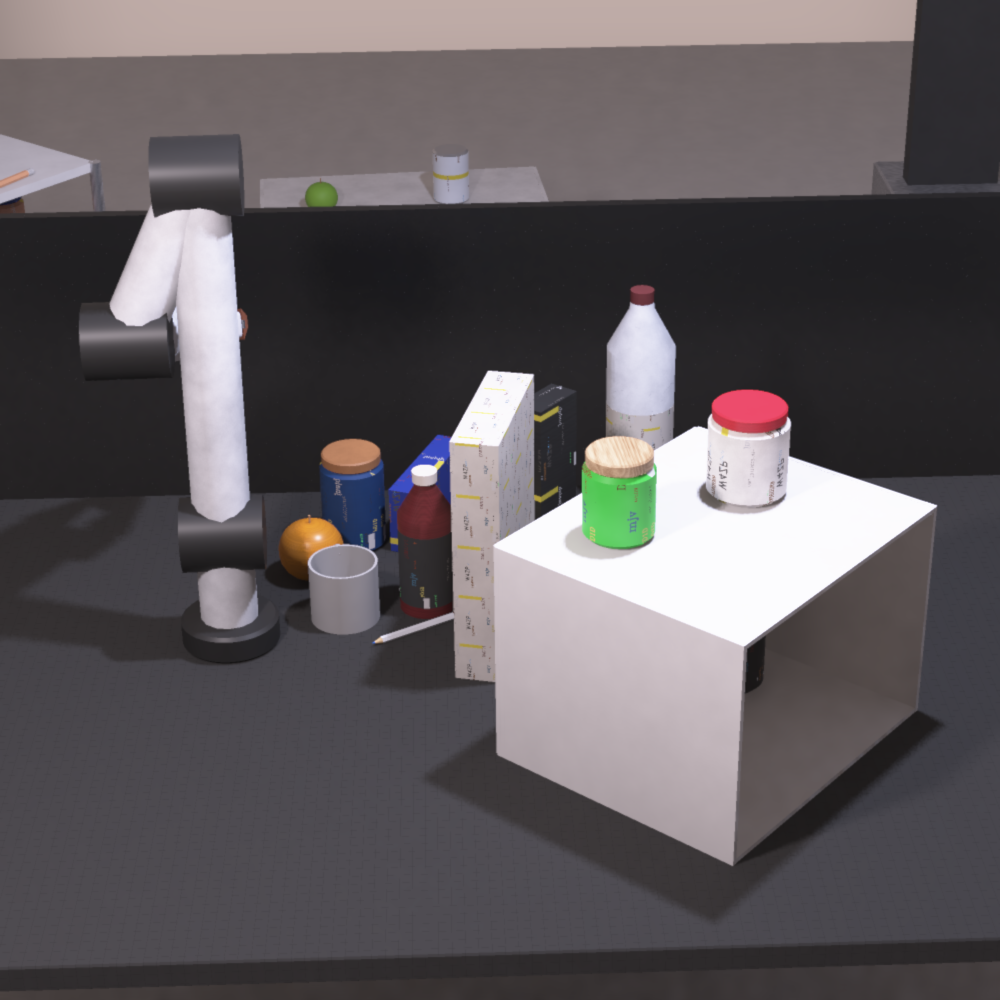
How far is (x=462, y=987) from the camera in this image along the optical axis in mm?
2899

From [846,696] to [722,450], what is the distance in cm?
35.6

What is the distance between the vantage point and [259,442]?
3200 millimetres

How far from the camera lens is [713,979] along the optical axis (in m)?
2.908

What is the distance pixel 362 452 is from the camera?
2687 mm

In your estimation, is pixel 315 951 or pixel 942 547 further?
pixel 942 547

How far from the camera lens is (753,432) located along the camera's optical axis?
7.302 feet

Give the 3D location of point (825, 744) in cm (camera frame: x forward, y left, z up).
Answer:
(232.2, -35.7, -26.8)

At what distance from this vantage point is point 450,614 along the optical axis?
257.0cm

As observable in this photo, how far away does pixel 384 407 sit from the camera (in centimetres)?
318.0

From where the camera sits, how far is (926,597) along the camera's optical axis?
2.317 meters

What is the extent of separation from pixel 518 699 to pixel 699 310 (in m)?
1.027

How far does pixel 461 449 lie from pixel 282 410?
908mm

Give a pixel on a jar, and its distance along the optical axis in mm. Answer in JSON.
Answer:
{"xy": [748, 448], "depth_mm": 2231}

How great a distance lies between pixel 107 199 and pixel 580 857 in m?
3.936

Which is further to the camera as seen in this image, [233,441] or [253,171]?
[253,171]

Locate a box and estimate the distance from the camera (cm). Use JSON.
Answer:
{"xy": [488, 507], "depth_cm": 234.4}

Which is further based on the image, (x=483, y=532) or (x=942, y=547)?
(x=942, y=547)

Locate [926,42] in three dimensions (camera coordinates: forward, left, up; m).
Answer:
(3.919, -0.790, 0.847)
